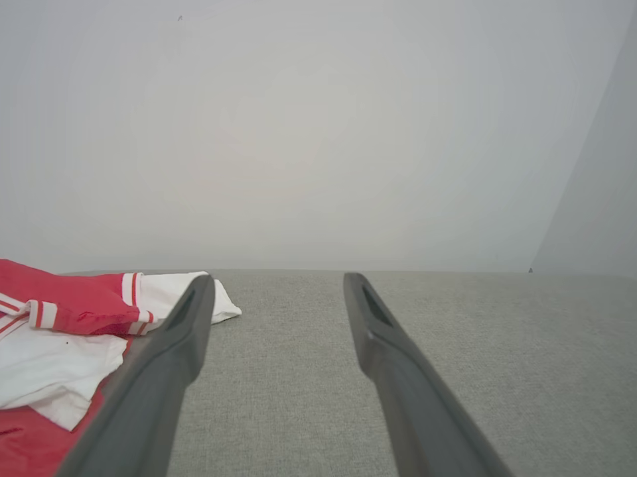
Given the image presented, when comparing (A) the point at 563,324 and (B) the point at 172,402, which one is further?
(A) the point at 563,324

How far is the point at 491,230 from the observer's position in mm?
743

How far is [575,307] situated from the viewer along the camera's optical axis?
40.9 centimetres

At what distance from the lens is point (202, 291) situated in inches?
3.48

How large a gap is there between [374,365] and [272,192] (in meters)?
0.529

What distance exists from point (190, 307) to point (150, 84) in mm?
500

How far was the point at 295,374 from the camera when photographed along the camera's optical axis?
0.287 m

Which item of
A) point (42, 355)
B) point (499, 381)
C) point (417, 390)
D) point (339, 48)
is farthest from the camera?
point (339, 48)

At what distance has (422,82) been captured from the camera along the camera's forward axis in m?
0.561

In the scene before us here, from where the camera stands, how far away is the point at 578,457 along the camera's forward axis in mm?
250

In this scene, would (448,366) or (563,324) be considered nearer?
(448,366)

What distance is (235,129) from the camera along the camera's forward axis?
51.9 centimetres

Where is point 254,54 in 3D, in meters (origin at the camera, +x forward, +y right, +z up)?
(0.477, -0.096, 0.279)

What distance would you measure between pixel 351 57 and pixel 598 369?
0.499 meters

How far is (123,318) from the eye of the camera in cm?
27.5

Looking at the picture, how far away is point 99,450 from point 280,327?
0.964ft

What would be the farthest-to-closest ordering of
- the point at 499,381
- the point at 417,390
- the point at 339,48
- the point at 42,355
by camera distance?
the point at 339,48 > the point at 499,381 > the point at 42,355 > the point at 417,390

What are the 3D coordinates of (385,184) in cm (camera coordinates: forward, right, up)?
(63.4, 12.6, 10.3)

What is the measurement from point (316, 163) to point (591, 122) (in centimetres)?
55.8

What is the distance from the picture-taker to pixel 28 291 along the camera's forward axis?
24.9 centimetres

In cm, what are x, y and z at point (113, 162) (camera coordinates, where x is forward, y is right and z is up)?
(49.5, -33.5, 12.4)

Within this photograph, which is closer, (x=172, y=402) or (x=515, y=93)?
(x=172, y=402)

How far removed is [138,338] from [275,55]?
1.428ft
